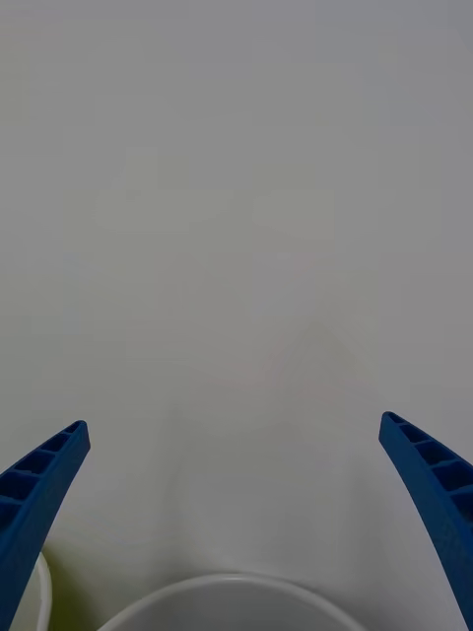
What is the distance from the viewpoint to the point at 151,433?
0.26m

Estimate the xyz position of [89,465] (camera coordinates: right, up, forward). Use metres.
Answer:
(-0.101, -0.103, 0.270)

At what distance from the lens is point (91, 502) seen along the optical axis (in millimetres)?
275

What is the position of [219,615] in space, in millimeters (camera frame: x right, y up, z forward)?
(-9, -194, 250)

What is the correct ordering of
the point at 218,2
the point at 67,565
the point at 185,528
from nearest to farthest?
the point at 218,2, the point at 185,528, the point at 67,565

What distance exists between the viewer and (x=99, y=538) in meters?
0.28

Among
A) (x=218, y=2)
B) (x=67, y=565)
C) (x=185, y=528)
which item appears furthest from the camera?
(x=67, y=565)

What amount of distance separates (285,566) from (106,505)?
5.08 inches

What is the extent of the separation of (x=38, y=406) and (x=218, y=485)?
0.14 metres

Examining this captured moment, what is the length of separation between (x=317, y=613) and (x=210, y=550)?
0.08 meters

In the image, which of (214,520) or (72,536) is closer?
(214,520)

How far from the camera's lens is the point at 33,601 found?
0.865 ft

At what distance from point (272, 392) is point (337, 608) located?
0.14 metres

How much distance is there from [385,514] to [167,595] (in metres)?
0.15

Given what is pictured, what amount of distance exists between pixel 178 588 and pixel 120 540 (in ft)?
0.18

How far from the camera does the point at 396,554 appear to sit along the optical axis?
23.2cm

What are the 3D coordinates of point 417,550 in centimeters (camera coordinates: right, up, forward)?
(11.1, -13.9, 23.0)

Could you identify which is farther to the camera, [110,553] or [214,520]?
[110,553]

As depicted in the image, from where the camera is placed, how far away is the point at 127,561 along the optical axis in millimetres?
283

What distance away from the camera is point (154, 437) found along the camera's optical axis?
25.7 centimetres

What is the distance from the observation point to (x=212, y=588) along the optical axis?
25.2 cm

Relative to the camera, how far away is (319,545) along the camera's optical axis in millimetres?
242
